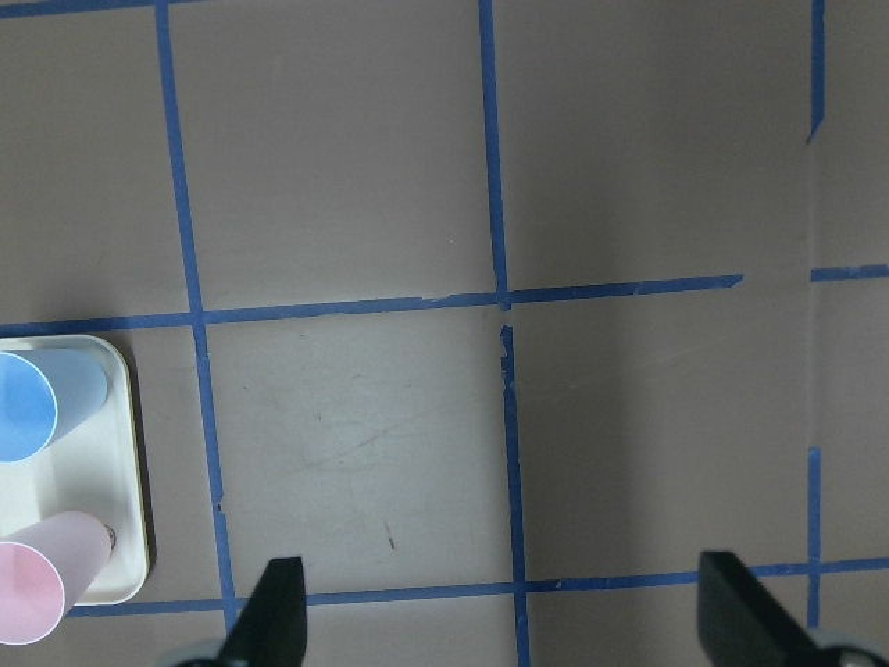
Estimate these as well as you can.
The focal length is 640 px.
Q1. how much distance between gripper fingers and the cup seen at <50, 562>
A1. 41.2 cm.

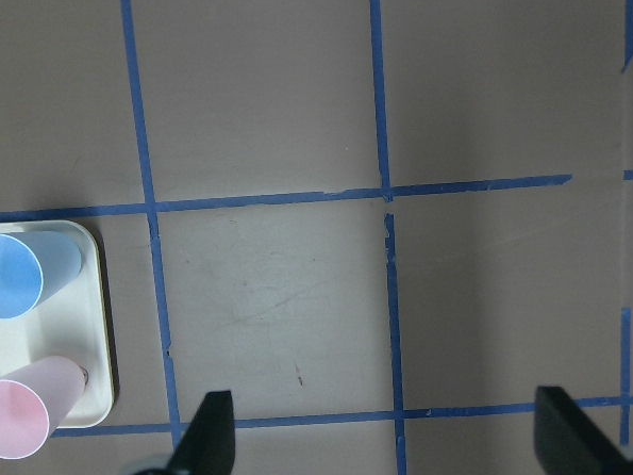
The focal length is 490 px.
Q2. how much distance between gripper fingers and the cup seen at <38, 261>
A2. 38.2 cm.

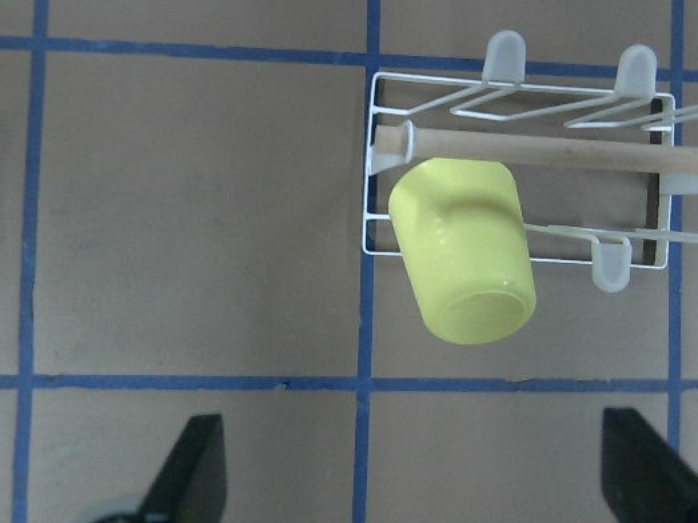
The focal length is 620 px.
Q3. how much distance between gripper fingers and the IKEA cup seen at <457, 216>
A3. 17.0 cm.

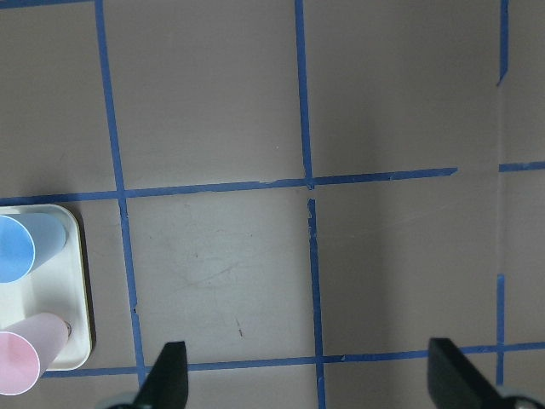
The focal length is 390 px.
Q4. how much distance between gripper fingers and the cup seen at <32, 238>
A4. 38.3 cm.

